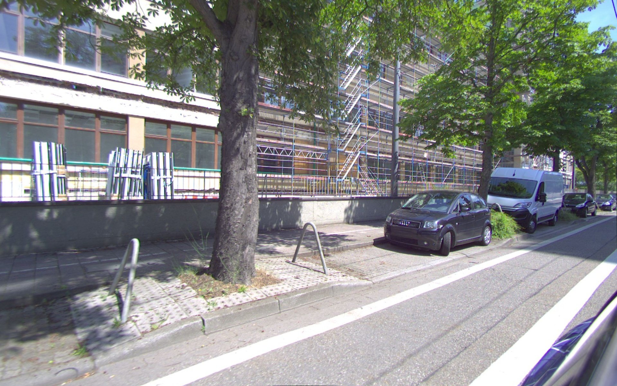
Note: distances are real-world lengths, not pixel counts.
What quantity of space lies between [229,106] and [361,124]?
67.1ft

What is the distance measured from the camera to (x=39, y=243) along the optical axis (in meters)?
6.37

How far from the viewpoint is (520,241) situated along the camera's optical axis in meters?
10.1

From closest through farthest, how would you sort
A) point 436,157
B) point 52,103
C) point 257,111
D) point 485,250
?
point 257,111 → point 485,250 → point 52,103 → point 436,157

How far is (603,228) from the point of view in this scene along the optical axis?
12.9 metres

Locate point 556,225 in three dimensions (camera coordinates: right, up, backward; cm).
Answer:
(1124, -156, -1423)

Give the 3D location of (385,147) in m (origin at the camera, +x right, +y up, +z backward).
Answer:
(7.28, 3.62, -28.64)

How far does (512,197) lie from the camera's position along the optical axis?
12172 millimetres

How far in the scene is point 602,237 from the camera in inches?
408

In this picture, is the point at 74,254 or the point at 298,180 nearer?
the point at 74,254

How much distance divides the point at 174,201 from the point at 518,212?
11859mm

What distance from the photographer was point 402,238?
7.97m

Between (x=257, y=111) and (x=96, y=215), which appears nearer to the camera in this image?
(x=257, y=111)

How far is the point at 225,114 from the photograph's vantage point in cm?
444

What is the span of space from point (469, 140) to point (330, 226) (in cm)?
742

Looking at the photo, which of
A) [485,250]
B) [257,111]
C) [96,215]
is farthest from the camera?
[485,250]

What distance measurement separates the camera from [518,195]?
12.3m

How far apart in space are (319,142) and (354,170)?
4.33 metres

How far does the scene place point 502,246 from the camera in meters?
9.09

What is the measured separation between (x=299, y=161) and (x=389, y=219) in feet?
47.6

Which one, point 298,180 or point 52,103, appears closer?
point 52,103

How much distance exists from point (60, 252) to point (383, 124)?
2642cm

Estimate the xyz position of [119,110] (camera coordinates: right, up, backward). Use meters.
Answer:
(-8.80, 3.60, -15.15)
